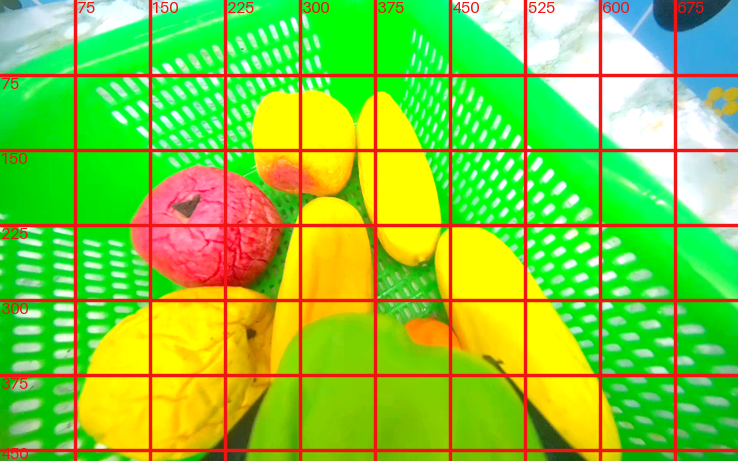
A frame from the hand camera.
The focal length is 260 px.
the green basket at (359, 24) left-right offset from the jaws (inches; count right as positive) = -0.7
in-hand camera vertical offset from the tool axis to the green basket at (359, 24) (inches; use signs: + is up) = 4.8
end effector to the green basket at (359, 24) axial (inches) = 6.0
